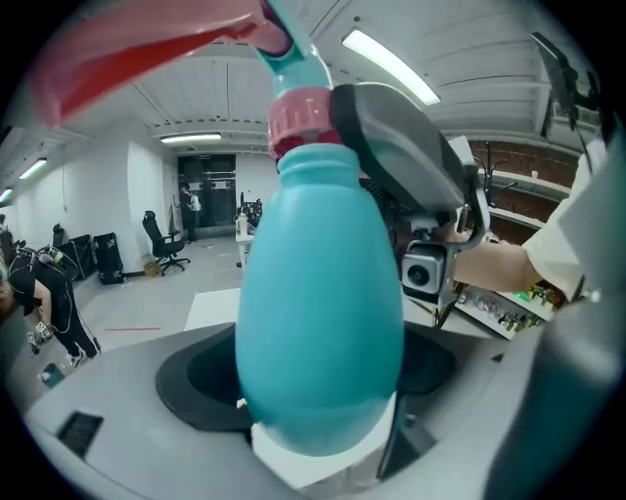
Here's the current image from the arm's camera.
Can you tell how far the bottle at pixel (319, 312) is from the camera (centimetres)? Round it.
Approx. 5 centimetres.
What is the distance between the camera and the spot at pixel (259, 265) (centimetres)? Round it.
Approx. 6 centimetres.
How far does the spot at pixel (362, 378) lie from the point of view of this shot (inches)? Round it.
Approx. 2 inches.
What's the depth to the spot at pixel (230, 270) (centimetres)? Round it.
Approx. 254 centimetres.
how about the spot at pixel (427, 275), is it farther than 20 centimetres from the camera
No.
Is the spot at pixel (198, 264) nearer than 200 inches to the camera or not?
Yes.
